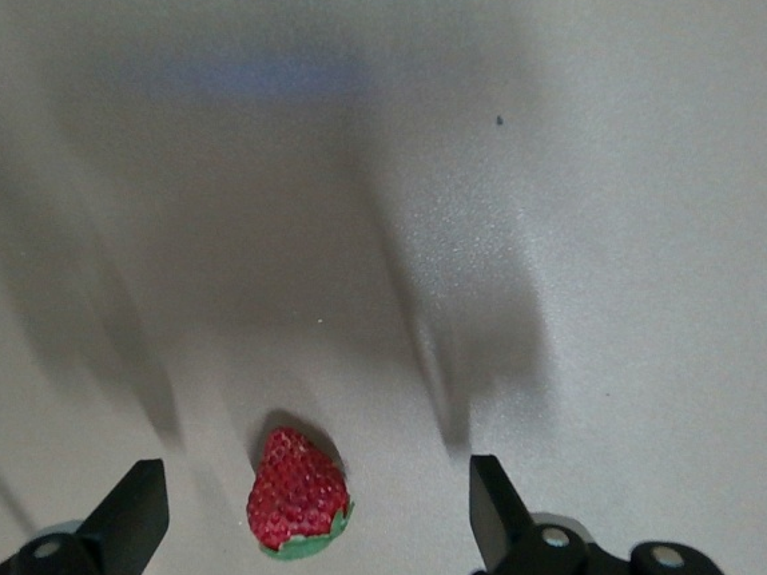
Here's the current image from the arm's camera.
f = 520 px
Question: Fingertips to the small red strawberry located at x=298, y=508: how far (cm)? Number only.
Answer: 1.8

